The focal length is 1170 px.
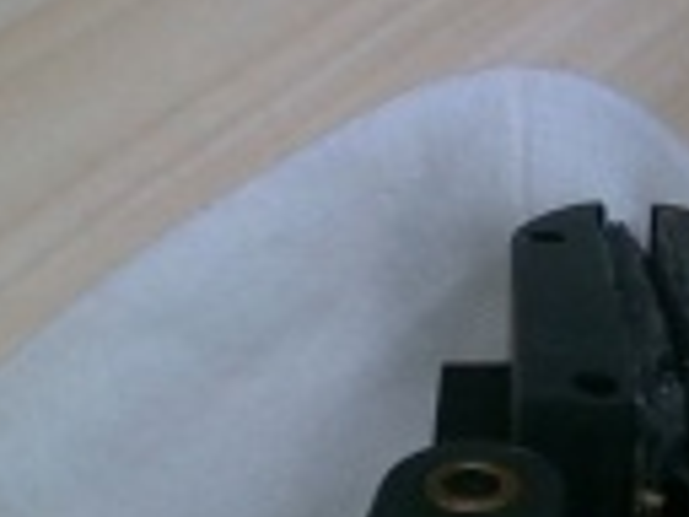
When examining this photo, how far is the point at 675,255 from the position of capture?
0.099m

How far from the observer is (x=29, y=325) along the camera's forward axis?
15.0 centimetres

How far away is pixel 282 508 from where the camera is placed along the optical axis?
11.6cm

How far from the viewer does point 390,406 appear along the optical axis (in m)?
0.121

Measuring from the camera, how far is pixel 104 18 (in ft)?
0.578

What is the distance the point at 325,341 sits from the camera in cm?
12.1

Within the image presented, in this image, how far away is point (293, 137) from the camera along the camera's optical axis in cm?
16.4

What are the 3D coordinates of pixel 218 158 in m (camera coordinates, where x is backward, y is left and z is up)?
(-0.162, 0.016, 0.014)

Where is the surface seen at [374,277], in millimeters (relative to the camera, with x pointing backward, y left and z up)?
(-123, -4, -2)

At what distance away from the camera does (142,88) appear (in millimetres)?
169

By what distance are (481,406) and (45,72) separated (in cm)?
10.4

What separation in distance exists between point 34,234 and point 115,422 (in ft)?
0.160

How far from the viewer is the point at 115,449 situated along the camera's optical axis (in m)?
0.115

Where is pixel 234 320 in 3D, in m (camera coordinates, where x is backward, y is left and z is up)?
(-0.120, 0.010, -0.006)

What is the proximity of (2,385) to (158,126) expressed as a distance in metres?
0.058

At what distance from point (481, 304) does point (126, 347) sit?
3.7 cm
